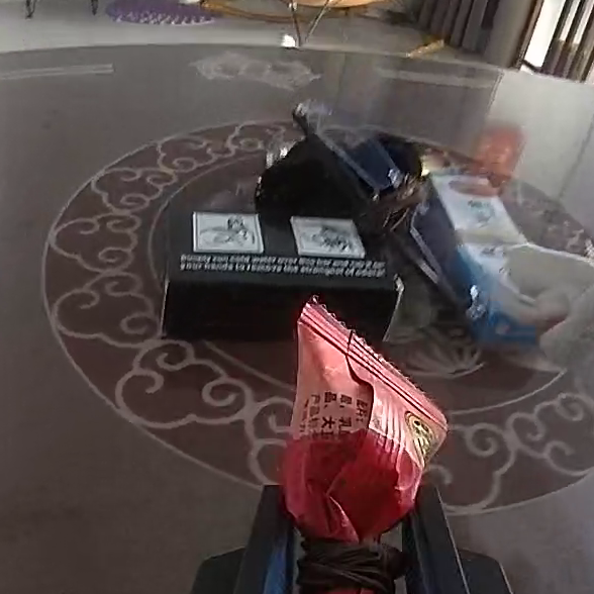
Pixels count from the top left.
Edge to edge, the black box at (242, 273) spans 5.6cm.
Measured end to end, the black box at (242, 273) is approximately 10.5cm.
